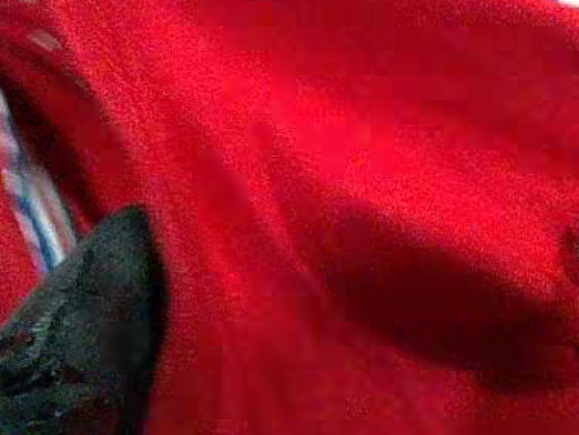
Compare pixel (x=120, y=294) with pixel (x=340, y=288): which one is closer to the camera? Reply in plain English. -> I'd say pixel (x=120, y=294).
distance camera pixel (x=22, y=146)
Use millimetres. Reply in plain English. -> I'd estimate 97 mm.
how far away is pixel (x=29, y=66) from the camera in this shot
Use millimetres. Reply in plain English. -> Maybe 103 mm.
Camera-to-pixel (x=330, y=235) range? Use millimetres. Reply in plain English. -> About 95 mm from the camera.
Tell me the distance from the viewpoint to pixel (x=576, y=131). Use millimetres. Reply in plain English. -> 99 mm from the camera.
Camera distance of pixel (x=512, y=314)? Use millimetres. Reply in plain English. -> It's roughly 96 mm from the lens.
